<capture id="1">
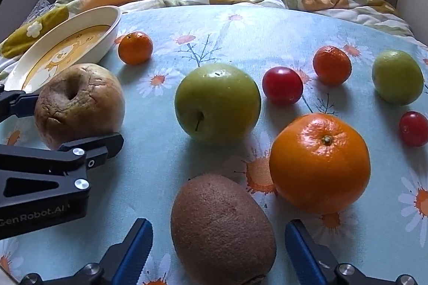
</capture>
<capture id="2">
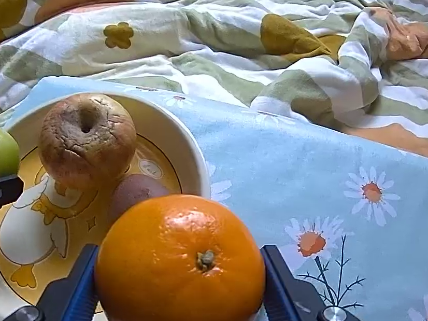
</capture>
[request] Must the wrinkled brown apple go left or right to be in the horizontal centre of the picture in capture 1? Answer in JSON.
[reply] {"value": "right"}
